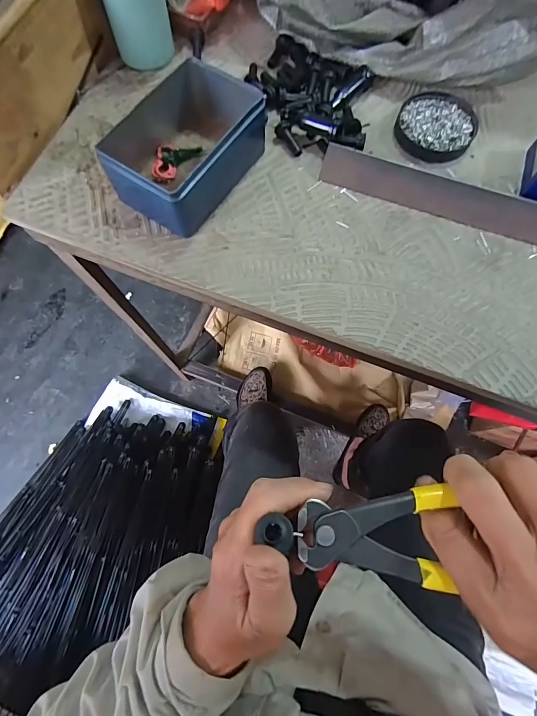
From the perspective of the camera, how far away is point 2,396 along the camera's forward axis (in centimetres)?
118.5

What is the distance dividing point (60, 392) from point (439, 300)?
118.0 cm

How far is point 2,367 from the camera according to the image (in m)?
1.21

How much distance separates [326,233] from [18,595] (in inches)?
45.52

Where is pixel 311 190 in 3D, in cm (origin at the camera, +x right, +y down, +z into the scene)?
(4.5, -17.8, 38.9)

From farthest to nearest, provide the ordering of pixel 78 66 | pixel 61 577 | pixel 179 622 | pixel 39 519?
pixel 39 519
pixel 61 577
pixel 78 66
pixel 179 622

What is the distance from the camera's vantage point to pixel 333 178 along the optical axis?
0.39 m

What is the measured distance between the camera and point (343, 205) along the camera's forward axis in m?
0.38

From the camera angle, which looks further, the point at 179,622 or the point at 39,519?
the point at 39,519

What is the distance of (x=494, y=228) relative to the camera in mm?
376

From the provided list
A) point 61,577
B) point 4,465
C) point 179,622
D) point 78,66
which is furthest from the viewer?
point 4,465

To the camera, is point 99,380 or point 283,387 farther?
point 99,380

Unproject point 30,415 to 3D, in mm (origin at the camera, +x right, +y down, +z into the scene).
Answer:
(-756, 182, 1162)

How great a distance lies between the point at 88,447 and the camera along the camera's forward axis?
1063 millimetres

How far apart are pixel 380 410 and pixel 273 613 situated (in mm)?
813

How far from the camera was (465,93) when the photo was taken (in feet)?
1.42

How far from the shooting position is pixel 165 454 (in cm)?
95.0

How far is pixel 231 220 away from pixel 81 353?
1012mm

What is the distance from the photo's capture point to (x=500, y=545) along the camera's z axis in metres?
0.16

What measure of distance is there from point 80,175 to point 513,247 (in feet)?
1.50

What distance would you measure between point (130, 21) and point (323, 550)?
534mm

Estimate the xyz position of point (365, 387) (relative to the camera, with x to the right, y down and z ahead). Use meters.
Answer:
(0.287, 0.087, 1.080)

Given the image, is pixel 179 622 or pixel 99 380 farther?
pixel 99 380
